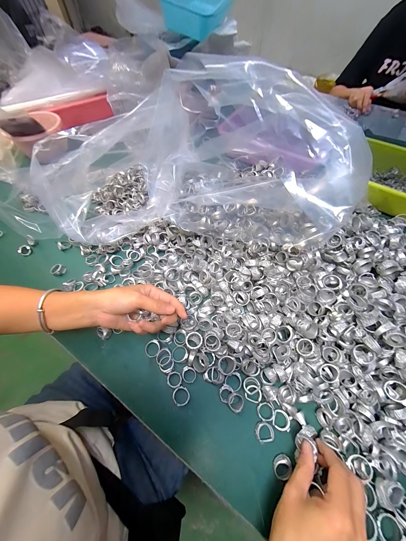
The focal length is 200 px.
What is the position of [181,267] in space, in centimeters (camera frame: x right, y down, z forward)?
(-4.1, -0.7, 38.6)

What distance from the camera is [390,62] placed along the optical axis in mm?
747

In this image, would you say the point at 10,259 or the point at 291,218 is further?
the point at 10,259

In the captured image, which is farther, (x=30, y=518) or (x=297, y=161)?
(x=297, y=161)

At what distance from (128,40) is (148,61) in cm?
8.9

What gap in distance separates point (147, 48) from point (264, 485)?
112.4 centimetres

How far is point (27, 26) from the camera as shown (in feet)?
2.74

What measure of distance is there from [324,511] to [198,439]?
151mm

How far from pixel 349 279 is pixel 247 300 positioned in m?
0.16

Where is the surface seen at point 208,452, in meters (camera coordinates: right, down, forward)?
(0.007, 0.247, 0.274)

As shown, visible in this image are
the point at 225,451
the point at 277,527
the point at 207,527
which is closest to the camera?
the point at 277,527

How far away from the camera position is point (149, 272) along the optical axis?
1.241 feet

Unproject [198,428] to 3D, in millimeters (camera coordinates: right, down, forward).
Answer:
(-6, 223, 285)

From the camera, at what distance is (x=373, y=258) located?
1.016 ft

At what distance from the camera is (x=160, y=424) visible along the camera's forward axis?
0.934 feet

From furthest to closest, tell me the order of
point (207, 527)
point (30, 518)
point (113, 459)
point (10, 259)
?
point (207, 527)
point (10, 259)
point (113, 459)
point (30, 518)

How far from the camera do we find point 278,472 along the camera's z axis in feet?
0.83

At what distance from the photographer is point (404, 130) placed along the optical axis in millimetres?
666

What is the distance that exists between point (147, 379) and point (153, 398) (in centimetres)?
2.8

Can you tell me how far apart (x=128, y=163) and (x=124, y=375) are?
19.21 inches

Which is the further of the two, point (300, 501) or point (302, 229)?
point (302, 229)

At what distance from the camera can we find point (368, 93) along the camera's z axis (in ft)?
2.29

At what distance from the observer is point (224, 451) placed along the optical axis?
274 mm
